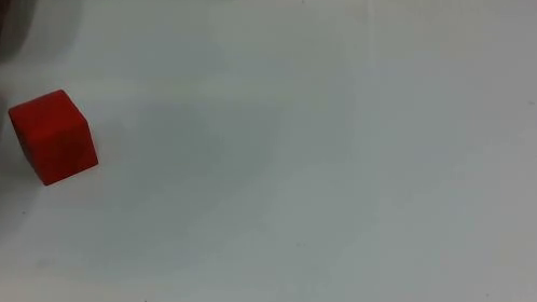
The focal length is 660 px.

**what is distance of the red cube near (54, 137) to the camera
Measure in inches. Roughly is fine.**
20 inches

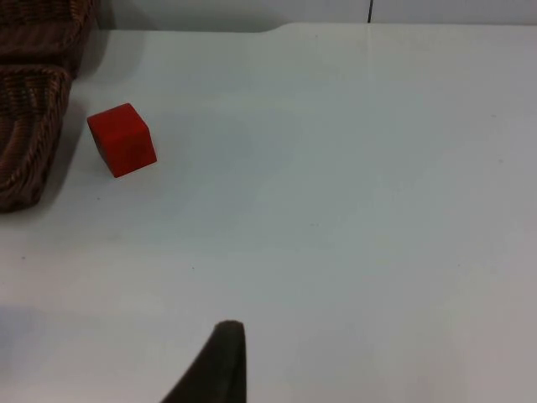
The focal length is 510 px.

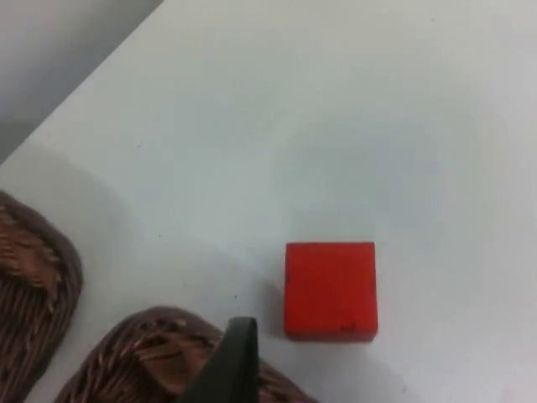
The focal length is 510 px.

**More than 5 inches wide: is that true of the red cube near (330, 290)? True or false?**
false

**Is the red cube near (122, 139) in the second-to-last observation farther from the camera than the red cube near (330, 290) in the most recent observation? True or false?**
true

